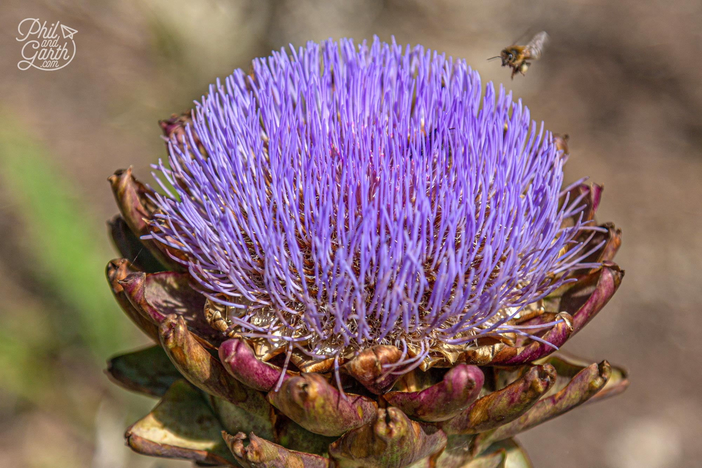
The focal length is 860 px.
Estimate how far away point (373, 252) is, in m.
0.186
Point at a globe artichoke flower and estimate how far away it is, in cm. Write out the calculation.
Location: (359, 267)
Edges: (110, 281), (612, 256)
Span in pixels = sqrt((612 - 110)^2 + (281 - 256)^2) = 503 px
Real span: about 11.7 cm
Depth = focal length * real span / span in pixels = 860 * 11.7 / 503 = 20.0 cm
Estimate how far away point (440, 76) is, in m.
0.223
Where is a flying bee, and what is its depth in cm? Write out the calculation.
Location: (523, 54)
Edges: (502, 66), (547, 38)
Span in pixels = sqrt((547 - 502)^2 + (66 - 38)^2) = 53 px
Real span: about 1.5 cm
Depth = focal length * real span / span in pixels = 860 * 1.5 / 53 = 24.3 cm
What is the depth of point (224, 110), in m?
0.217
